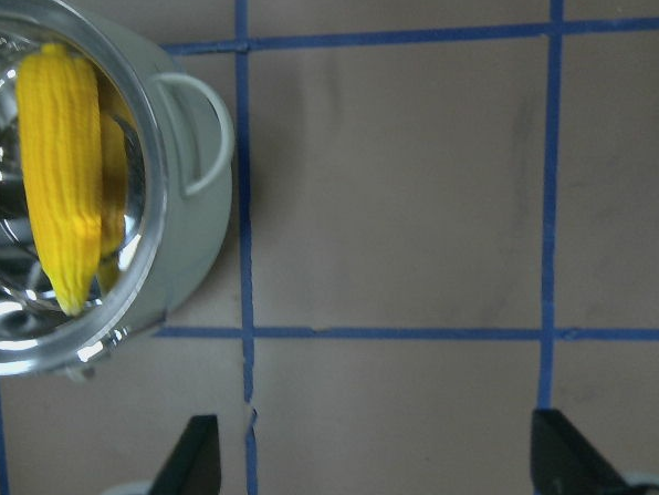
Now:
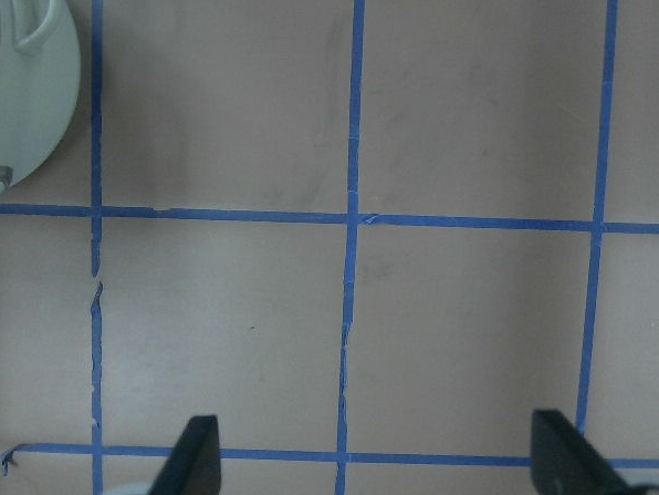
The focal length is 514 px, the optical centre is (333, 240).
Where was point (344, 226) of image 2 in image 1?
[537, 343]
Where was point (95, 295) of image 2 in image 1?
[249, 423]
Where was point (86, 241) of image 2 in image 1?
[238, 365]
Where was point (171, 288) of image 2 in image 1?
[334, 416]
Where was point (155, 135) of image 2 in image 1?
[311, 246]
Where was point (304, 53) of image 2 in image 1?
[485, 143]
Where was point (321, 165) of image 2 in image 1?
[507, 273]
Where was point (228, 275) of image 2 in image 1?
[398, 401]
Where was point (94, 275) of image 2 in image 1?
[247, 401]
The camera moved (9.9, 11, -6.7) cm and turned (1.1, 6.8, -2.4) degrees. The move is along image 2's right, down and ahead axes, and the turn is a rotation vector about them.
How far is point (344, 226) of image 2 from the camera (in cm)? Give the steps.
Match in image 1: (537, 343)
Lens distortion: small
With the camera's turn undone = (537, 343) rotated by (-1.1, -6.8, 2.4) degrees = (465, 356)
Shift in y = 356 − 226 = 130 px
Pixels from centre = 356 − 240 = 116 px
Depth = (focal length × move down − pixels from centre × move ahead) / shift = (514 × 11 − 116 × (-6.7)) / 130 = (5654 − (-777.2)) / 130 = 6431.2 / 130 = 49.5 cm
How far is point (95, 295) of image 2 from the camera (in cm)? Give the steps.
Match in image 1: (249, 423)
Lens distortion: small
With the camera's turn undone = (249, 423) rotated by (-1.1, -6.8, 2.4) degrees = (176, 434)
Shift in y = 434 − 295 = 139 px
Pixels from centre = 434 − 240 = 194 px
Depth = (focal length × move down − pixels from centre × move ahead) / shift = (514 × 11 − 194 × (-6.7)) / 139 = (5654 − (-1299.8)) / 139 = 6953.8 / 139 = 50.0 cm
